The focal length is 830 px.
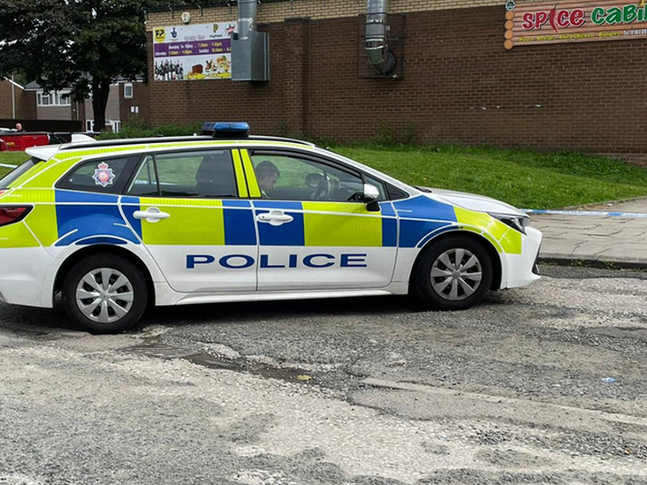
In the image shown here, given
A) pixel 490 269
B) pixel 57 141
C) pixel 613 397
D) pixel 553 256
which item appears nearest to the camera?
pixel 613 397

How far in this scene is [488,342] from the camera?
609 cm

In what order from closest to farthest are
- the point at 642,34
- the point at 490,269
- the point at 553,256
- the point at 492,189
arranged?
the point at 490,269 → the point at 553,256 → the point at 492,189 → the point at 642,34

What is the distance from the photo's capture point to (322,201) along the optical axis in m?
6.71

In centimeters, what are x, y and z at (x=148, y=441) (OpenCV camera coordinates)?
(-87, 99, 412)

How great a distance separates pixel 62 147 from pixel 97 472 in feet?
11.8

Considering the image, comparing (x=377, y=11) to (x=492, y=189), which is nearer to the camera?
(x=492, y=189)

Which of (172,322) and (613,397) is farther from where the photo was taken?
(172,322)

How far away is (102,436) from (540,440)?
7.21 ft

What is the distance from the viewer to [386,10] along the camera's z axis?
21310 mm

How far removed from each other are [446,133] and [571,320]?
15359mm

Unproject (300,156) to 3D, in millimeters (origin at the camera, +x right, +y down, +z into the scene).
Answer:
(-192, -701, 6807)

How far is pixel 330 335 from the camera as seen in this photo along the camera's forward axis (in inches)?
246

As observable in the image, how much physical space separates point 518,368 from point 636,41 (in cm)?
1573

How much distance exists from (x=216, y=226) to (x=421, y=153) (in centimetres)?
1366

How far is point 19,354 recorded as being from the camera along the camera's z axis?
18.5ft

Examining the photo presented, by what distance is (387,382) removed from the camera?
511cm

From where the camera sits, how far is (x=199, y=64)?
2461 centimetres

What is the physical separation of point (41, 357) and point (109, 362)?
500 millimetres

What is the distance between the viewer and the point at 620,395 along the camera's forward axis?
16.2 feet

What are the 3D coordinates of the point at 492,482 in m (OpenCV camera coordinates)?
(0.75, 1.06, 3.72)

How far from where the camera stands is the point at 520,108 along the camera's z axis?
20.7 meters
